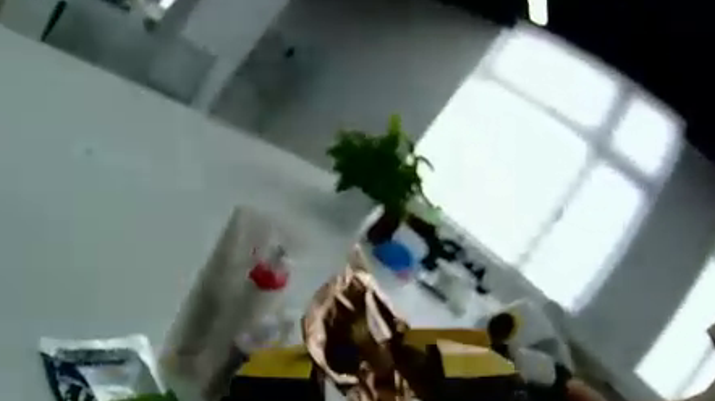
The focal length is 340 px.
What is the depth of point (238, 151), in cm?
103.5
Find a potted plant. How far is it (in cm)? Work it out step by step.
Position in the image: (377, 165)
Endpoints: (354, 131), (405, 212)
Size in the image = sqrt((405 - 354)^2 + (212 - 131)^2) = 96 px
Real size: about 32.1 cm
Distance = focal length * real size / size in the image = 340 * 32.1 / 96 = 113.7 cm
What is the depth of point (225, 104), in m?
3.269
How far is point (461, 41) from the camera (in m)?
2.520
